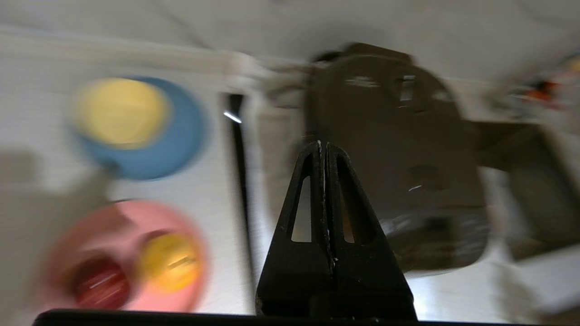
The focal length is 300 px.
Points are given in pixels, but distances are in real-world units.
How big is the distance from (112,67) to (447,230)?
60.8 cm

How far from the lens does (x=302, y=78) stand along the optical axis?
25.37 inches

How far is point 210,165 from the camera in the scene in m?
0.523

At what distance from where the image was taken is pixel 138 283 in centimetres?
37.9

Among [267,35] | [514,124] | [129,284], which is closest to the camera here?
[129,284]

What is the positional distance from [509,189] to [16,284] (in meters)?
1.309

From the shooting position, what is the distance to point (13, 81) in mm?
461

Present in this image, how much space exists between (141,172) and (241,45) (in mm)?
304

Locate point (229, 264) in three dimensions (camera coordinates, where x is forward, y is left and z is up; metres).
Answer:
(0.461, 0.096, -0.151)

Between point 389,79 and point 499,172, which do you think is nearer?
point 389,79

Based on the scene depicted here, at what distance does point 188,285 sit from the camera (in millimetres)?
392

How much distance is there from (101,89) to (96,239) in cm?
24.2

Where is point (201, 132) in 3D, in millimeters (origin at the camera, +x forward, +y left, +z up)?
(535, 162, 64)

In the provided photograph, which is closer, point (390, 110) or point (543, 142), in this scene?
point (390, 110)

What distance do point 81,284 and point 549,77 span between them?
1.065 metres

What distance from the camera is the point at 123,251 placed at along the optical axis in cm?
41.1

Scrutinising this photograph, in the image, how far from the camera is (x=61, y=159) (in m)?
0.435

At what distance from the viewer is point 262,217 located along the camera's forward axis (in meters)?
0.503

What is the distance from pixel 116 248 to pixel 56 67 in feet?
1.089

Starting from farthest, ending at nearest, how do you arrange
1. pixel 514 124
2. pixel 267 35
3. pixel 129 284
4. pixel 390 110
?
pixel 514 124, pixel 267 35, pixel 390 110, pixel 129 284

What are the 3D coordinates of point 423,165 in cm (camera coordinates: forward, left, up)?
(40.8, -18.2, 0.4)

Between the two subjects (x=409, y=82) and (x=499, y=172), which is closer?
(x=409, y=82)

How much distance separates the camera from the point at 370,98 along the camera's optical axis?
1.436 ft
